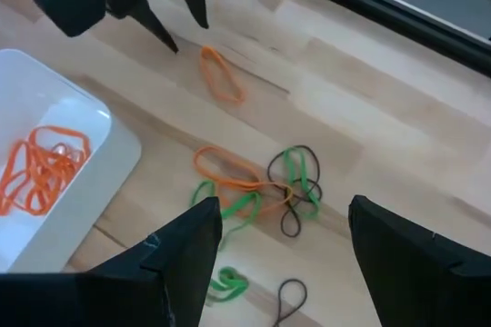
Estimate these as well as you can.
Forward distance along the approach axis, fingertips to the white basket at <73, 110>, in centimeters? 23.6
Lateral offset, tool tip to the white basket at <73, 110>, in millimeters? 225 left
